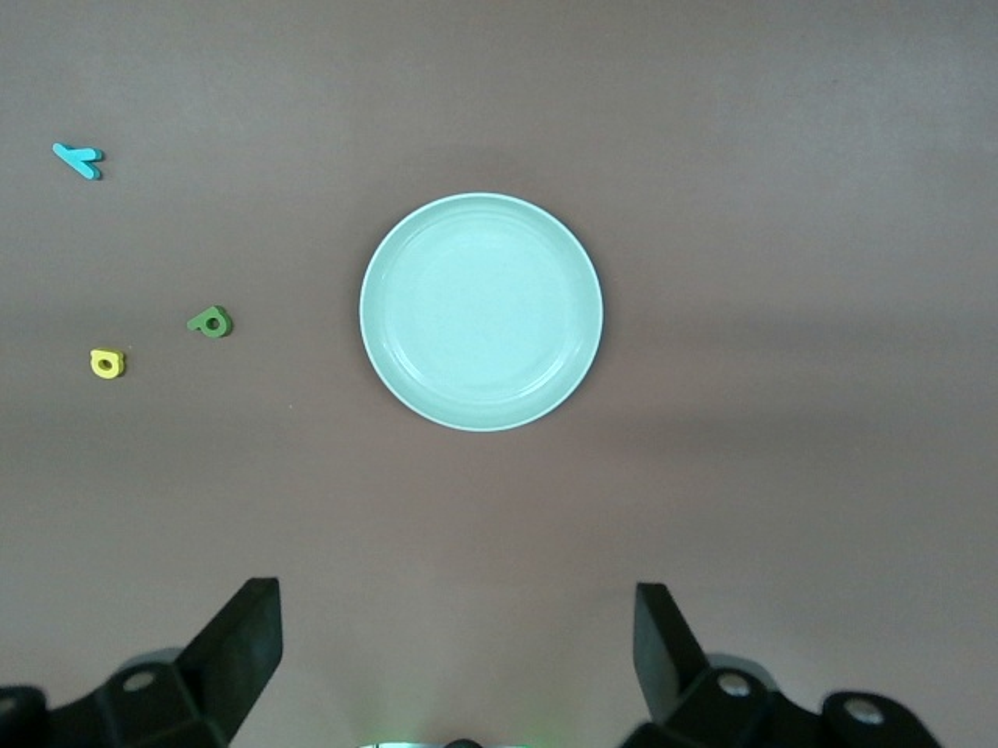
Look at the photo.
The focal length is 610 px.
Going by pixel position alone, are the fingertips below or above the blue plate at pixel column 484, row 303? below
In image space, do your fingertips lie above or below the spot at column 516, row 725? above
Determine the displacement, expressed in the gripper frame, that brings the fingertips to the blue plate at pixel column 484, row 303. left 0.2 cm, up 8.1 cm and forward 35.7 cm
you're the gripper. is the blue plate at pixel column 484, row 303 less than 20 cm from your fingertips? nope
